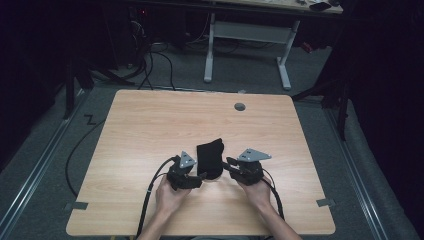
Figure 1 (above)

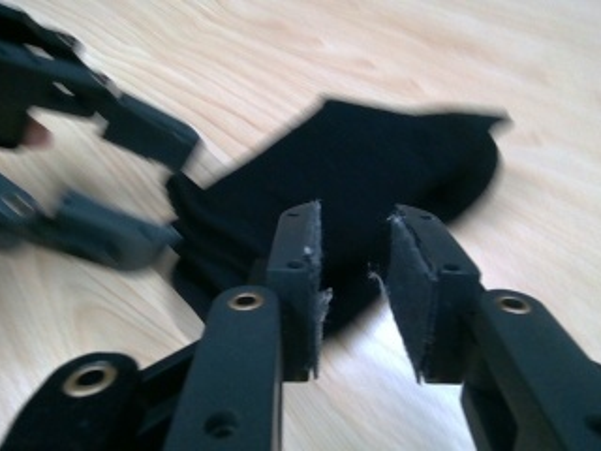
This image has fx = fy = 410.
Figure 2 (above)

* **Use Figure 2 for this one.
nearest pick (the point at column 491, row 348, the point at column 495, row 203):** the point at column 491, row 348
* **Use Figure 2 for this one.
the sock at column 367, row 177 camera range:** 180 mm
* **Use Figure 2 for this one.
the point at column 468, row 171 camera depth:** 190 mm
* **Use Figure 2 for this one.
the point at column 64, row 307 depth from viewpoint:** 179 mm
